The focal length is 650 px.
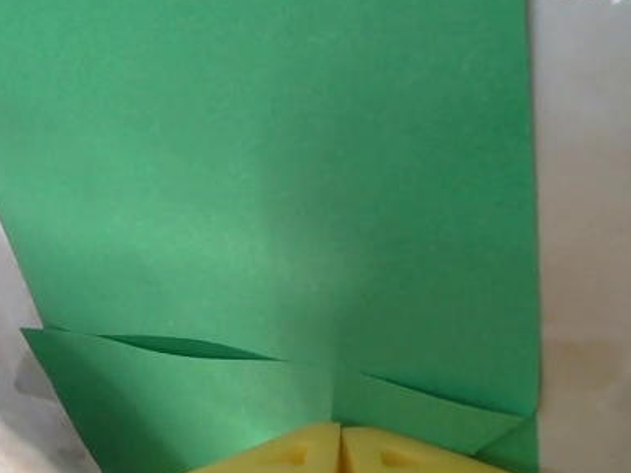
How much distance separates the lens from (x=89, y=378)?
0.126 m

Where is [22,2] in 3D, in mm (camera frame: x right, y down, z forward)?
(-42, -34, 93)

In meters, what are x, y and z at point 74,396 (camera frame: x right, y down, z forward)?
(-0.048, 0.032, 0.134)

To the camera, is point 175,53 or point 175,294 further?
point 175,294

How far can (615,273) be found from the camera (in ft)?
0.198

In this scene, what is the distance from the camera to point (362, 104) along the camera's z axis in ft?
0.221

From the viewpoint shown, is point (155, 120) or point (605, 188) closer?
point (605, 188)

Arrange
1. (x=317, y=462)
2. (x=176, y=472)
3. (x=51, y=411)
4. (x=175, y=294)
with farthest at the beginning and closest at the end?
(x=51, y=411) → (x=176, y=472) → (x=175, y=294) → (x=317, y=462)

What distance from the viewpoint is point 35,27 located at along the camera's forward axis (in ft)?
0.306

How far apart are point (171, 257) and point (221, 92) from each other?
0.029 metres

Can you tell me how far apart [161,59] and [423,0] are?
3.7 centimetres

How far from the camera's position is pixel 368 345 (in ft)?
0.267

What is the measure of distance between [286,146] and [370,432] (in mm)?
39

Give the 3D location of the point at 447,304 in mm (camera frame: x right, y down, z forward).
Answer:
(15, 8, 73)

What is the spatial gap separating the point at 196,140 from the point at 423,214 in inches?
1.26

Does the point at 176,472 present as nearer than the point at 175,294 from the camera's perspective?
No

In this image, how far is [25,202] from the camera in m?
0.115

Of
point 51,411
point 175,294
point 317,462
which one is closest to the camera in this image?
point 317,462

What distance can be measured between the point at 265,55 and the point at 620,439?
0.186 ft

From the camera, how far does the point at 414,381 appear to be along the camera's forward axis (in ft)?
0.263

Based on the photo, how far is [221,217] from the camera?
87 millimetres

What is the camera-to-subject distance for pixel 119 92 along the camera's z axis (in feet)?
0.290
